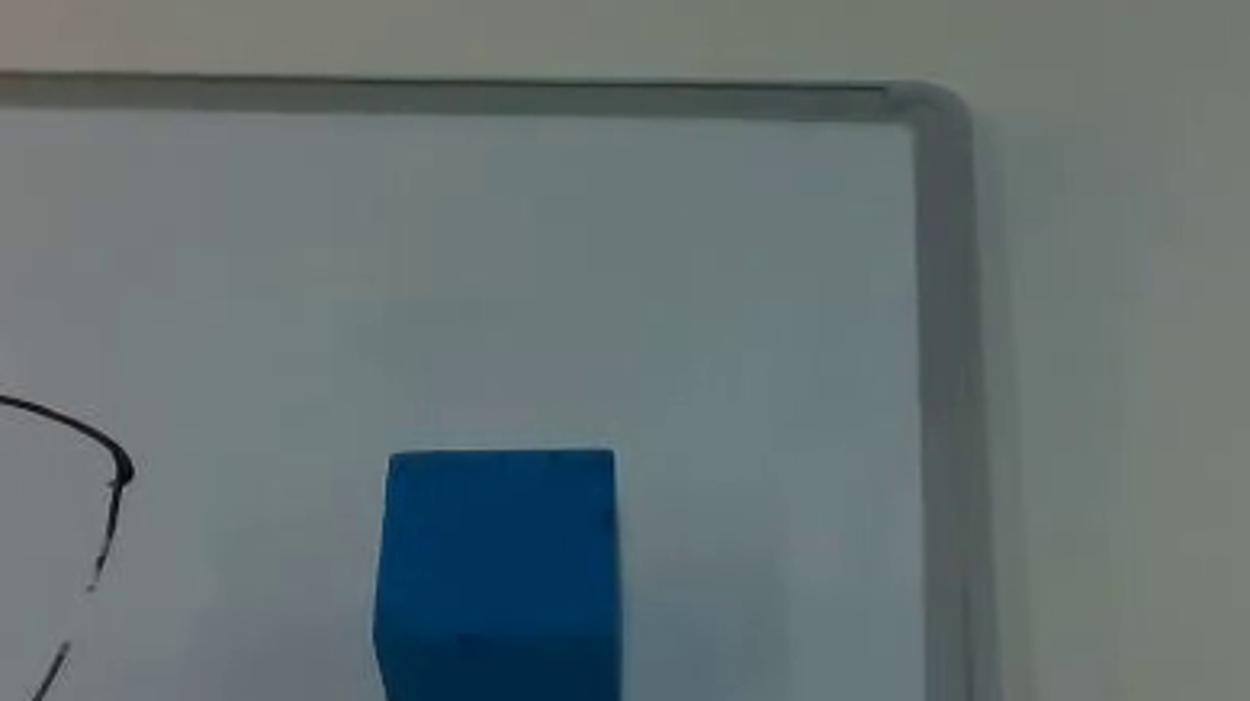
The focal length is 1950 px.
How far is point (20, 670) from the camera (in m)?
0.454
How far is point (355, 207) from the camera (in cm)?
54.6
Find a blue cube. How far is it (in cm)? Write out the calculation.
Pixel: (502, 599)
Endpoints: (376, 604), (620, 599)
Size in pixels = √((620 − 376)² + (604 − 599)²) = 244 px
Real size ≈ 4.9 cm
Distance = focal length × real size ÷ size in pixels = 1950 × 4.9 ÷ 244 = 39.2 cm
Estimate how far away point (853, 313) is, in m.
0.510
